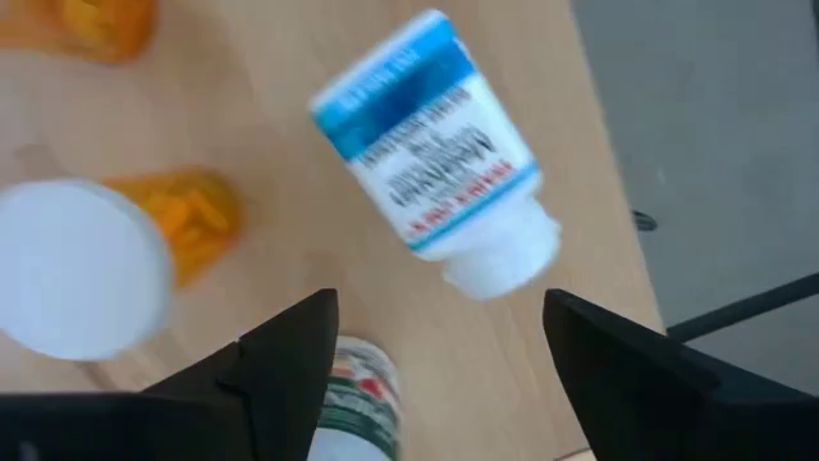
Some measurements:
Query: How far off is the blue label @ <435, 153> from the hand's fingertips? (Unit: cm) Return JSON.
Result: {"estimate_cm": 4}
